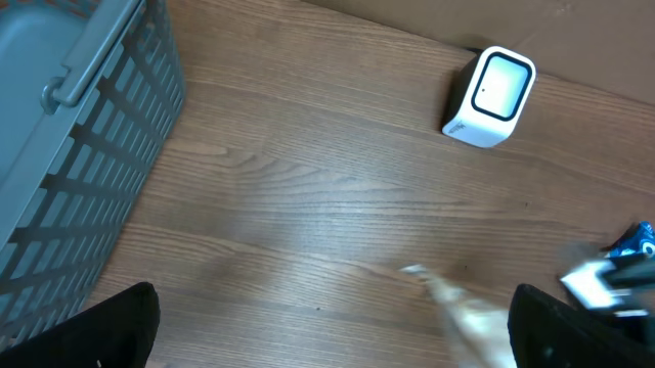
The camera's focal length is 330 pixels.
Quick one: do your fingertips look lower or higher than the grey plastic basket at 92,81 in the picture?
In the picture, the fingertips appear lower than the grey plastic basket at 92,81.
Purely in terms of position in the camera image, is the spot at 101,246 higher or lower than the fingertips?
The spot at 101,246 is higher in the camera image.
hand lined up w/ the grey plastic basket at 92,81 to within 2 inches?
no
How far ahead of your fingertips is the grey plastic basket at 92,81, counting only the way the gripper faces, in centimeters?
12.8 centimeters from the fingertips.
